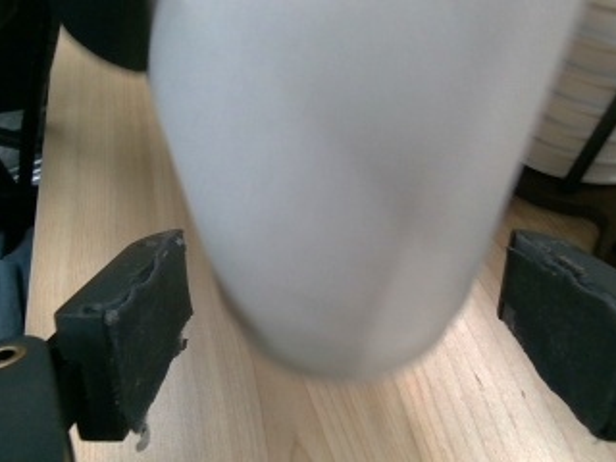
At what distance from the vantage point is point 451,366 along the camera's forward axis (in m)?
0.18

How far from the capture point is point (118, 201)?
0.863ft

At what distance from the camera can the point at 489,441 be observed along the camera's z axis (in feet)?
0.53

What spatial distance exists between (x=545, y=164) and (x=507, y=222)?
33 mm

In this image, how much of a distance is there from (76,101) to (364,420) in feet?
1.03

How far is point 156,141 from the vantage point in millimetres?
286

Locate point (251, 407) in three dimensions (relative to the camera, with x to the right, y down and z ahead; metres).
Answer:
(-0.025, 0.077, 0.183)

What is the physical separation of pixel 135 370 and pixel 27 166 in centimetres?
29.2

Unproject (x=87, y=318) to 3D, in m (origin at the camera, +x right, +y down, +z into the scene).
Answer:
(-0.033, 0.013, 0.062)

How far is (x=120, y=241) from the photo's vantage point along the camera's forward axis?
0.24m

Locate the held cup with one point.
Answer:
(343, 179)

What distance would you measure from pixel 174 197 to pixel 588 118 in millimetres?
217

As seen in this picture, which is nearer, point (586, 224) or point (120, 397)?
point (120, 397)

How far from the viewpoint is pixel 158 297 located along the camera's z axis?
0.251 feet

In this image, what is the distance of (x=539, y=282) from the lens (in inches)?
3.20

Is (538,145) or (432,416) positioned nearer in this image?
(432,416)

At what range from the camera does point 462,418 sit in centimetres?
16.7

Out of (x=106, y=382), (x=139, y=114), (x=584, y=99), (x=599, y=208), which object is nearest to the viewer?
(x=106, y=382)
